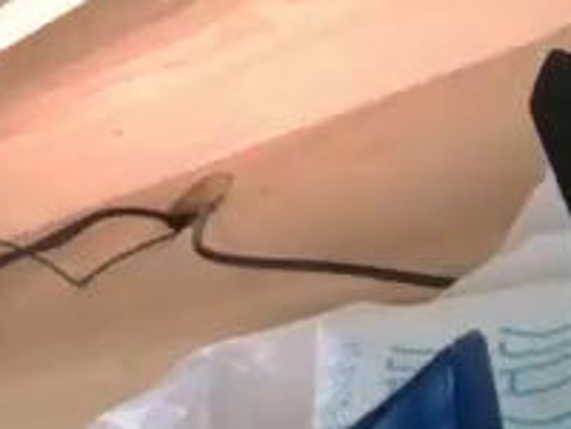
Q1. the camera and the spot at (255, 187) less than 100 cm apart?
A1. yes

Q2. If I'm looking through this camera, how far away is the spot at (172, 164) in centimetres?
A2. That's 55.7 cm.

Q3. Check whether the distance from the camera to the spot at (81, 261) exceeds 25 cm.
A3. yes

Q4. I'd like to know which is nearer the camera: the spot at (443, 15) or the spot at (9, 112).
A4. It's the spot at (443, 15).

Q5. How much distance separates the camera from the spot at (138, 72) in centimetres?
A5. Roughly 51.4 cm.

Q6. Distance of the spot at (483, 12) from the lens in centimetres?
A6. Estimated at 44.7 cm.

